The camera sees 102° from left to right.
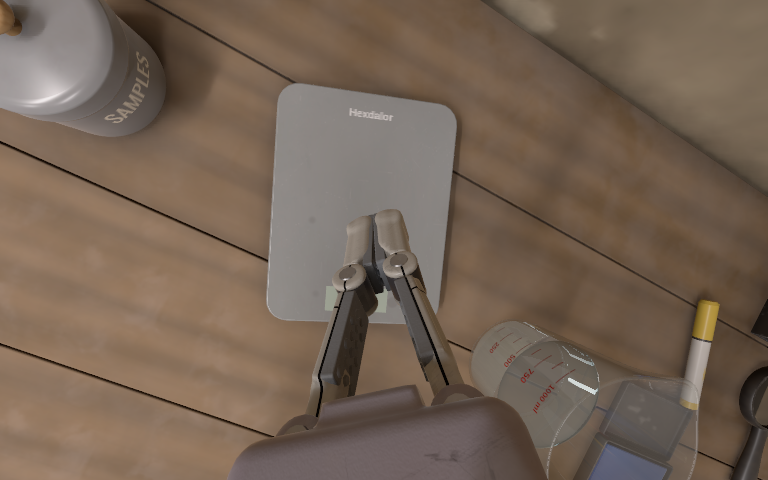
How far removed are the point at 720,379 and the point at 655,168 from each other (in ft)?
0.967

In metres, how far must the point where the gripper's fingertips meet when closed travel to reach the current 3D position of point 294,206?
0.182

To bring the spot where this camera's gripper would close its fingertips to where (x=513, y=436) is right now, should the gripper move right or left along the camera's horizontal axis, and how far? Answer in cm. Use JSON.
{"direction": "right", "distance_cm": 2.2}

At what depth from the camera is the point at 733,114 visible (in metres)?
0.311

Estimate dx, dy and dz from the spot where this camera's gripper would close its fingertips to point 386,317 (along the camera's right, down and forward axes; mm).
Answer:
(5, 74, 183)

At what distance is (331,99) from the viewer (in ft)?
0.938

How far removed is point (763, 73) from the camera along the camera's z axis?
261 millimetres

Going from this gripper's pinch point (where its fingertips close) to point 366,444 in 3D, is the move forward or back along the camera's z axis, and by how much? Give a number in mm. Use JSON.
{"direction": "back", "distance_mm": 78}

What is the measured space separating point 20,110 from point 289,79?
0.187 metres

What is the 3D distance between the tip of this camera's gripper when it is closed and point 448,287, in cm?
22.6

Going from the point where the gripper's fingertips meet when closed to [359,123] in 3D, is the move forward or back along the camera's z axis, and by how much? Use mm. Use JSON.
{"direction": "forward", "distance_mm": 162}

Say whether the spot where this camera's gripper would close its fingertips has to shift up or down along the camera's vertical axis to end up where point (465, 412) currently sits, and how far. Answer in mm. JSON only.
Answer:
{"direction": "down", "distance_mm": 25}

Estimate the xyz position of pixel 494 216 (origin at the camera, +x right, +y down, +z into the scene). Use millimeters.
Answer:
(120, -25, 339)

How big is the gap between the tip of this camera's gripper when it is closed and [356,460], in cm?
8.6

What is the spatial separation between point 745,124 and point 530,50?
8.91 inches

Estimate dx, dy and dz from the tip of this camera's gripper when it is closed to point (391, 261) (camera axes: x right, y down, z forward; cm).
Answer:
(0.5, 0.4, -2.5)

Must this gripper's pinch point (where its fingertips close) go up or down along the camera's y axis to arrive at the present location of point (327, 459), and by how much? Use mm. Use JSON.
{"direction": "down", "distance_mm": 33}

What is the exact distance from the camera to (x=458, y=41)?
31.7cm

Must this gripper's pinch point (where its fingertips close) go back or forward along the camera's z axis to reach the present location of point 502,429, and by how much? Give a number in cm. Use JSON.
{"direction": "back", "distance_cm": 8.1}

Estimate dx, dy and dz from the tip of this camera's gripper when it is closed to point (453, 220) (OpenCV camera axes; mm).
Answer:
(76, -24, 203)
